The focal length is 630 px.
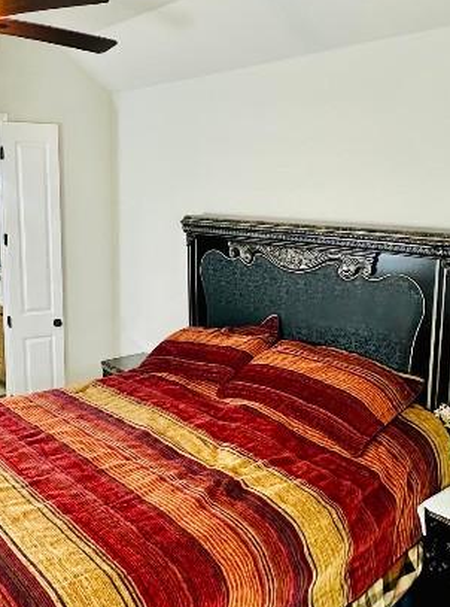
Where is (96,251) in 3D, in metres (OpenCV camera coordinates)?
(-0.98, -0.39, 4.70)

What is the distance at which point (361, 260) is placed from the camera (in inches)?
119

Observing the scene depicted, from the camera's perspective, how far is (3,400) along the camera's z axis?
3.09 meters

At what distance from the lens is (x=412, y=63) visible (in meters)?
2.83

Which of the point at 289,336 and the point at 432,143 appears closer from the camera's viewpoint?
the point at 432,143

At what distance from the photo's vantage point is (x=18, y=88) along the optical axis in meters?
4.13

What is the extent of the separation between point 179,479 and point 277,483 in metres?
0.36

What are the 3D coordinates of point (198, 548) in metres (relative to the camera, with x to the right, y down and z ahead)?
(-0.08, 0.74, 1.91)

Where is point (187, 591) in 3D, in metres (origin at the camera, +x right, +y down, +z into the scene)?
(-0.11, 0.81, 1.78)

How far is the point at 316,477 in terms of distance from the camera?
2.35 meters

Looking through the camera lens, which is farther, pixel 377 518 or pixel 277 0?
pixel 277 0

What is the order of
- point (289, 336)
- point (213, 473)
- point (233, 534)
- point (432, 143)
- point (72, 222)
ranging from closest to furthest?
point (233, 534) → point (213, 473) → point (432, 143) → point (289, 336) → point (72, 222)

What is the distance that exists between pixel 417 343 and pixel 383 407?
374 millimetres

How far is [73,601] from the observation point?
1.67 meters

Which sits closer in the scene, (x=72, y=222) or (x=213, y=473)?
(x=213, y=473)

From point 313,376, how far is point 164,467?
83cm

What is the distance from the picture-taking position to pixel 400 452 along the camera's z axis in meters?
2.58

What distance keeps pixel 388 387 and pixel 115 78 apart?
9.38ft

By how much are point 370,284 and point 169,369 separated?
1197mm

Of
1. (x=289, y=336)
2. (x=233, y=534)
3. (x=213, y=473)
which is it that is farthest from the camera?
(x=289, y=336)

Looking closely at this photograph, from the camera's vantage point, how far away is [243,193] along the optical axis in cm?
369

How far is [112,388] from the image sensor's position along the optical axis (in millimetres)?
3289

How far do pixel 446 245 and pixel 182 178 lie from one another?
195cm
